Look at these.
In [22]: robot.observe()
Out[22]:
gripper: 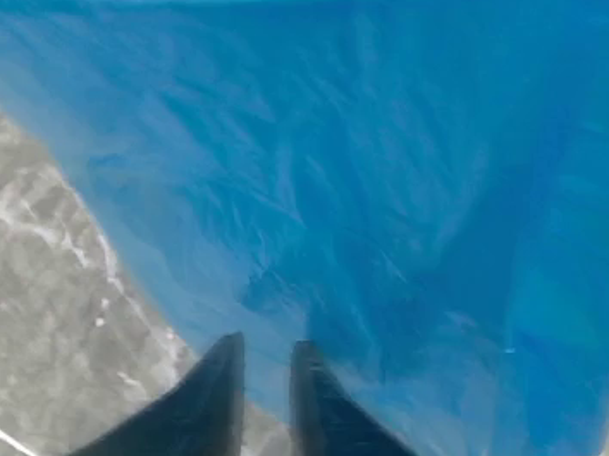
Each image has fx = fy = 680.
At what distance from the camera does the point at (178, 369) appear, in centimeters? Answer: 33.5 centimeters
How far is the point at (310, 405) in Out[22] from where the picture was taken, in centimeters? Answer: 10.2 centimeters
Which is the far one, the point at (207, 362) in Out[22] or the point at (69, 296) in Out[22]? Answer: The point at (69, 296) in Out[22]
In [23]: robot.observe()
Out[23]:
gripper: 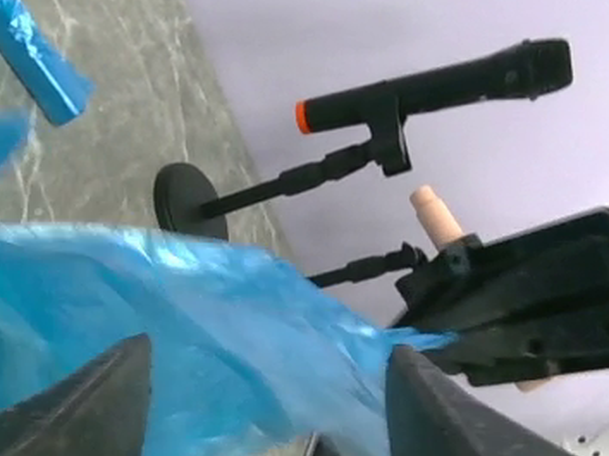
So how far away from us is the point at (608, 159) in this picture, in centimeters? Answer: 80.6 centimeters
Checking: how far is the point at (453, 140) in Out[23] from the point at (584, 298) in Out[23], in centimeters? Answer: 55.1 centimeters
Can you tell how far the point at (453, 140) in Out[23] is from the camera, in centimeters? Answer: 83.7 centimeters
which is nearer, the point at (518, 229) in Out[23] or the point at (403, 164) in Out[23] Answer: The point at (403, 164) in Out[23]
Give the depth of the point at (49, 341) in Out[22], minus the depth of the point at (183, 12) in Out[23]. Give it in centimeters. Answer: -47.4 centimeters
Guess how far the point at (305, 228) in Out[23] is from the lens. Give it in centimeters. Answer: 91.5 centimeters
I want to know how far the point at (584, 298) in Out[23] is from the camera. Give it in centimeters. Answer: 30.6 centimeters
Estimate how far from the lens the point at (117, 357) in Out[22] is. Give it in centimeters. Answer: 32.9 centimeters
